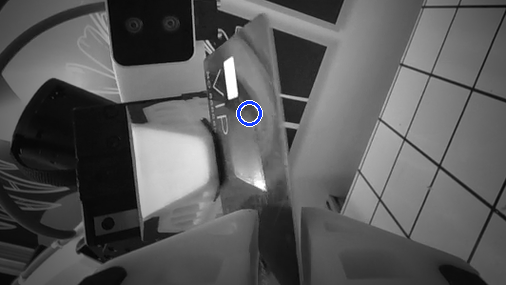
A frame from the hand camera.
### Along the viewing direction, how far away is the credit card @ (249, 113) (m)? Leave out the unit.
0.093

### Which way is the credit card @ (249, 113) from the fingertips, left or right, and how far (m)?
left by 0.008

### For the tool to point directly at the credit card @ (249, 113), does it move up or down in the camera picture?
up

